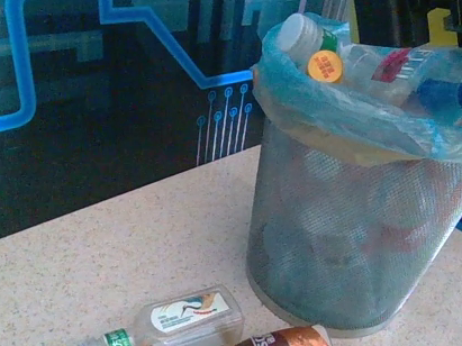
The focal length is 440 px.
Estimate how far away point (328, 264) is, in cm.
45.8
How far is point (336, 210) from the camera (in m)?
0.416
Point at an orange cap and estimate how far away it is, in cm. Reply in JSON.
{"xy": [326, 64], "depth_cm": 34.9}
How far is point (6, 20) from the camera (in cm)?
43.1
